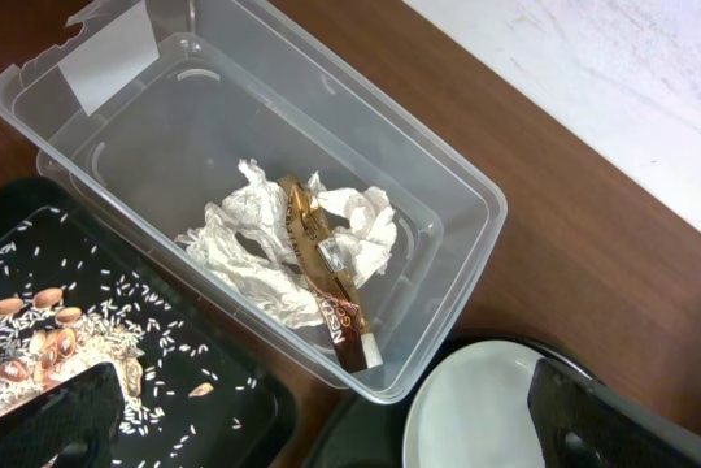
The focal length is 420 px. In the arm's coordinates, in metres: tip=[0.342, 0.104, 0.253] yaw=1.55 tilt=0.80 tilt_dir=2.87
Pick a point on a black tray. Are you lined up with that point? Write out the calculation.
Black tray: pixel (30, 215)
Where the gripper would land, going straight down: (246, 372)
Error right in the picture ≈ -0.175 m
Error up in the picture ≈ 0.115 m
Picture right, in the arm's axes = (cos(yaw), sin(yaw)) = (cos(1.55), sin(1.55)) = (0.021, 1.000)
Picture up, in the arm's axes = (-sin(yaw), cos(yaw)) = (-1.000, 0.021)
Move = error right * picture right + error up * picture up = -0.175 * (0.021, 1.000) + 0.115 * (-1.000, 0.021) = (-0.119, -0.173) m
Goal = tip + move = (0.342, 0.104) + (-0.119, -0.173) = (0.223, -0.069) m
Distance to move = sqrt((-0.119)^2 + (-0.173)^2) = 0.210 m
Lined up (within 0.02 m)? 0.210 >= 0.02, so no
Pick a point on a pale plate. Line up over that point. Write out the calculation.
Pale plate: pixel (471, 430)
Where the gripper would land, going straight down: (246, 372)
Error right in the picture ≈ 0.198 m
Error up in the picture ≈ -0.047 m
Picture right, in the arm's axes = (cos(yaw), sin(yaw)) = (cos(1.55), sin(1.55)) = (0.021, 1.000)
Picture up, in the arm's axes = (-sin(yaw), cos(yaw)) = (-1.000, 0.021)
Move = error right * picture right + error up * picture up = 0.198 * (0.021, 1.000) + (-0.047) * (-1.000, 0.021) = (0.051, 0.197) m
Goal = tip + move = (0.342, 0.104) + (0.051, 0.197) = (0.393, 0.301) m
Distance to move = sqrt(0.051^2 + 0.197^2) = 0.203 m
Lined up before moving (within 0.02 m)? 0.203 >= 0.02, so no
